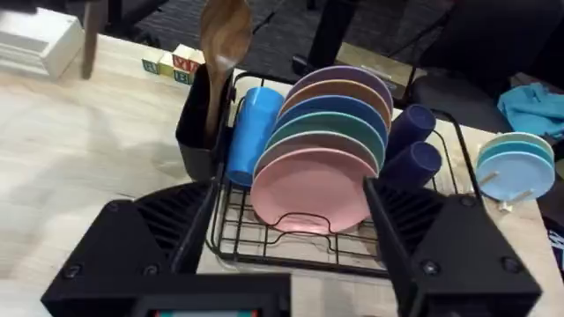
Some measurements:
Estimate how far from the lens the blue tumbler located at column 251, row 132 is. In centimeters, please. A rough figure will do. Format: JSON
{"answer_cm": 48}
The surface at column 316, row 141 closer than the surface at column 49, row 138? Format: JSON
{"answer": true}
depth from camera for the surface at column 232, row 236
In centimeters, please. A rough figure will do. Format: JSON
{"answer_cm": 48}
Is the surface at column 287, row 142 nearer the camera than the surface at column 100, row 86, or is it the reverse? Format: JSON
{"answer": "surface at column 287, row 142"}
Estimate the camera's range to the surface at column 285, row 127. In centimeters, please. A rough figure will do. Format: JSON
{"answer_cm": 43}
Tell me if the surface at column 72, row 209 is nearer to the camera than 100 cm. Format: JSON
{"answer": true}
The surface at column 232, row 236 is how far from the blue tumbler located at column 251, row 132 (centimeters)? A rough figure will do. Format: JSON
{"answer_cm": 16}
